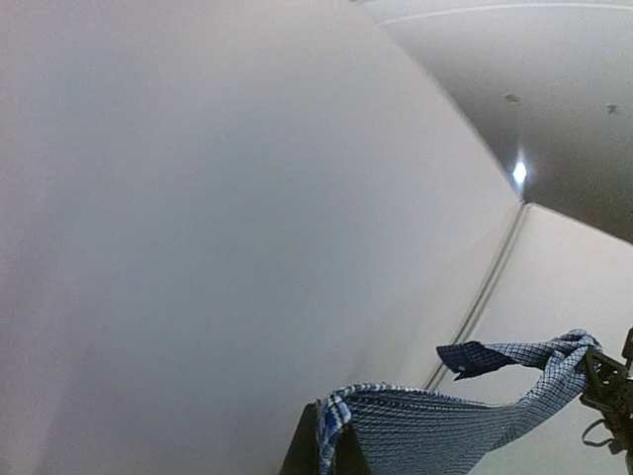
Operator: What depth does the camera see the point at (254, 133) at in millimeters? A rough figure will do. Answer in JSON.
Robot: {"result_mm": 352}
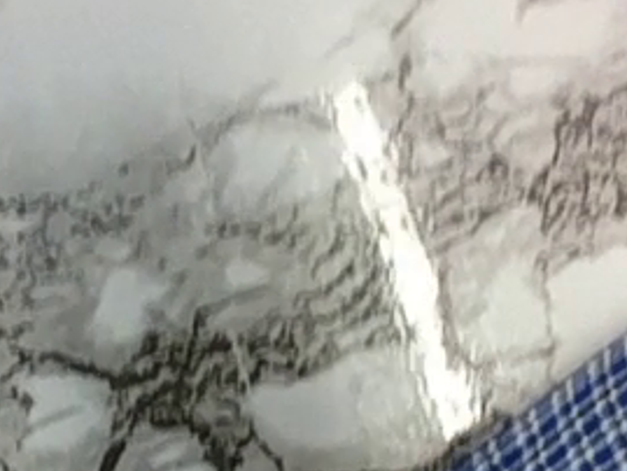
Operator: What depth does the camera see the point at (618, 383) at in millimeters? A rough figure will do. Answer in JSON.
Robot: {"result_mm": 137}
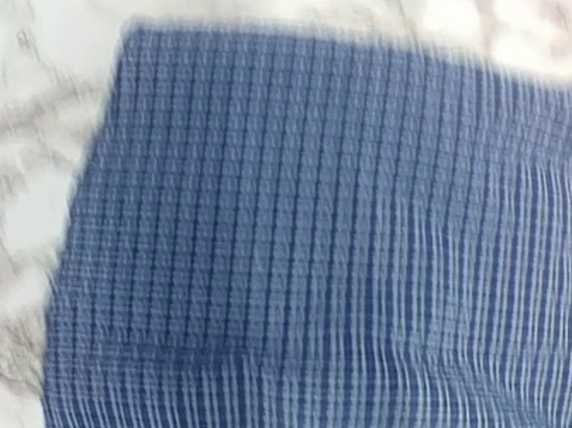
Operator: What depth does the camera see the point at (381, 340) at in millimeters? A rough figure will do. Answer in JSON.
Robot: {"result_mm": 210}
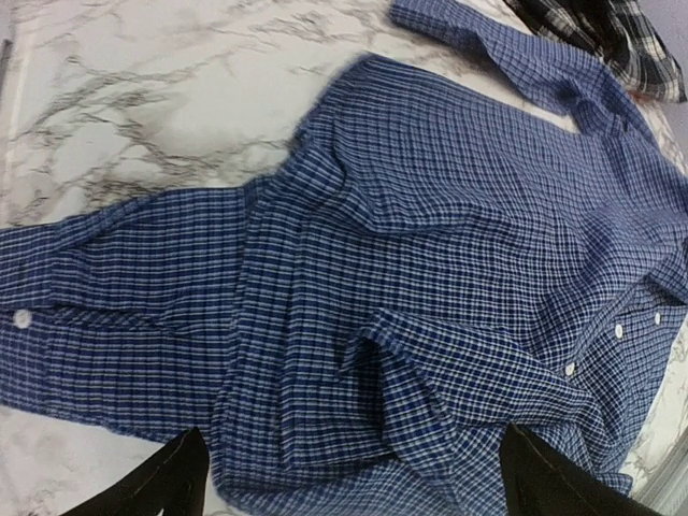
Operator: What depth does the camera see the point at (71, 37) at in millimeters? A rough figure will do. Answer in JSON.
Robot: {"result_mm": 197}
